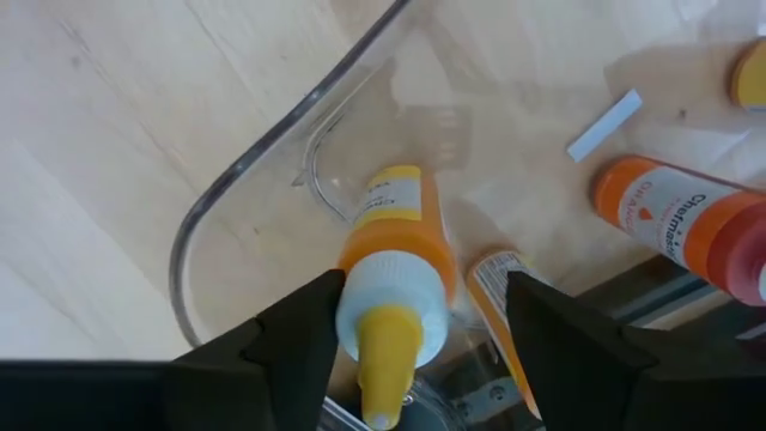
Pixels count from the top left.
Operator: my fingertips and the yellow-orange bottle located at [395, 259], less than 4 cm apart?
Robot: yep
